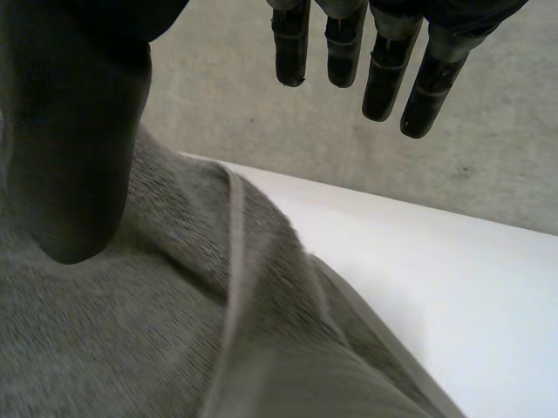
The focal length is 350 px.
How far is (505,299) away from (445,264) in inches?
2.98

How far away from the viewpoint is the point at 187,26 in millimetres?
748

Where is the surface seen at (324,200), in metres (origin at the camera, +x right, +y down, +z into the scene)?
(0.085, -0.009, 0.603)

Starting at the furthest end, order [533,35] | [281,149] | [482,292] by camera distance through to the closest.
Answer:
1. [281,149]
2. [533,35]
3. [482,292]

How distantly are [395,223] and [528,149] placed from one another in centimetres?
24.1

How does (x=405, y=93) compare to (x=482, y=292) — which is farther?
(x=405, y=93)

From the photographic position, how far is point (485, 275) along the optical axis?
0.393 metres

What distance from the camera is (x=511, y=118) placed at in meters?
0.534

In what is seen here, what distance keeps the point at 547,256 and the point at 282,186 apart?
1.371 ft

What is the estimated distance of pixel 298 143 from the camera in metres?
0.700

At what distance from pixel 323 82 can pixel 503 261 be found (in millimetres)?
422

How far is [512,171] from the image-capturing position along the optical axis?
0.550 m

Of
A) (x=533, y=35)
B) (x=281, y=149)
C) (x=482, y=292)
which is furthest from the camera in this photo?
(x=281, y=149)

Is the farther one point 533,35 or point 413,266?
point 533,35

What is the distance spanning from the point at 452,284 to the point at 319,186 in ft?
1.121

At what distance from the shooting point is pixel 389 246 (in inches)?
17.77

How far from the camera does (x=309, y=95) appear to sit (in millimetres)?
667

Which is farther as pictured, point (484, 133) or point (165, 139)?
point (165, 139)

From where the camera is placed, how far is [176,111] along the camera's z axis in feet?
2.679

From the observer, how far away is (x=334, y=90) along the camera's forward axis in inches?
25.31

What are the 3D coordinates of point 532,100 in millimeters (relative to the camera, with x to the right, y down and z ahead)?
(389, -161, 517)

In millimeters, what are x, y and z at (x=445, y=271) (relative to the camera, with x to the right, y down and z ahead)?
(198, 76, 398)

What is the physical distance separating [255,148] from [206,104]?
0.156 m
